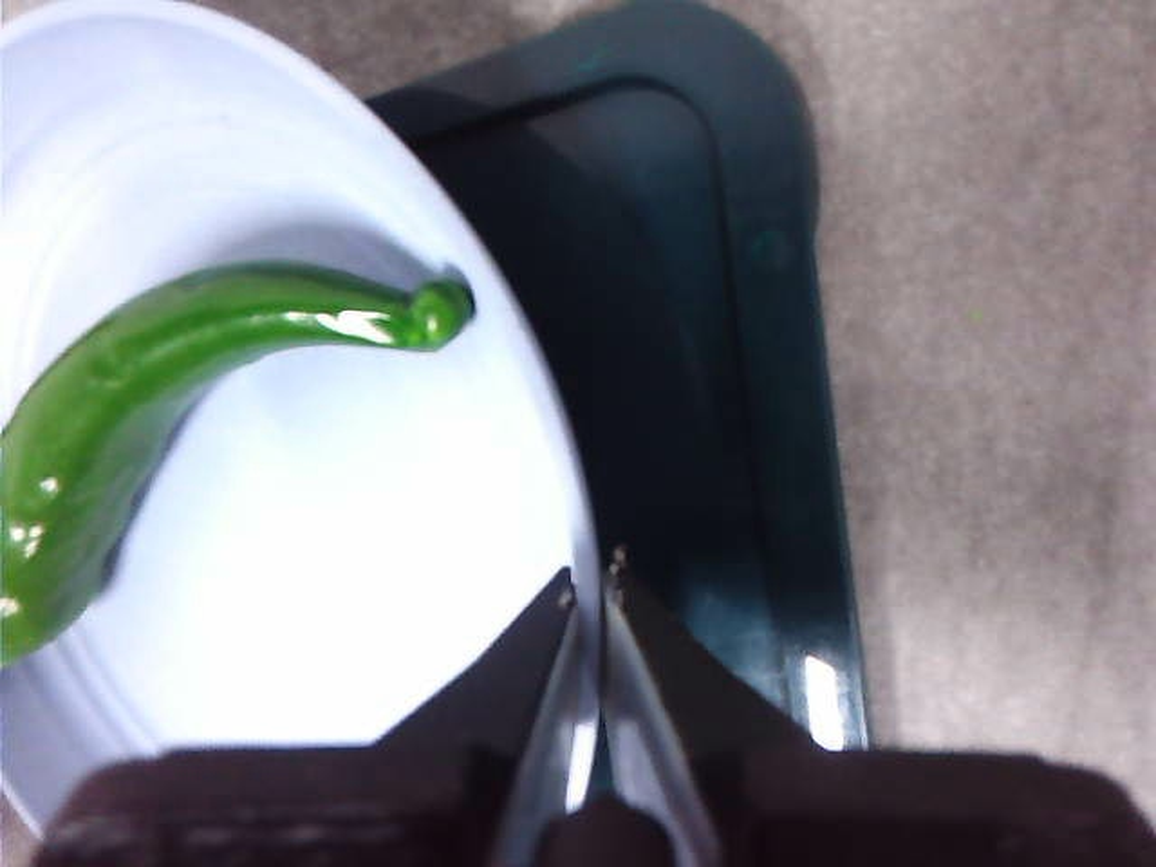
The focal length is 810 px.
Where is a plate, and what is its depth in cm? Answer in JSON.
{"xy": [358, 510], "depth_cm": 16.9}
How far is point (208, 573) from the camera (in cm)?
19.4
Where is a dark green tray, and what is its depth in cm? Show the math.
Pixel: (624, 154)
Edges: (551, 35), (855, 616)
Size in pixels = √((855 - 551)² + (616 - 35)²) = 656 px
Real size ≈ 10.6 cm
Distance = focal length · real size / size in pixels = 810 · 10.6 / 656 = 13.1 cm
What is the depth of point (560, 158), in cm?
14.1
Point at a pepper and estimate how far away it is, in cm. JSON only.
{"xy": [85, 438], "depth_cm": 16.4}
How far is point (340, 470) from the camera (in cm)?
16.9
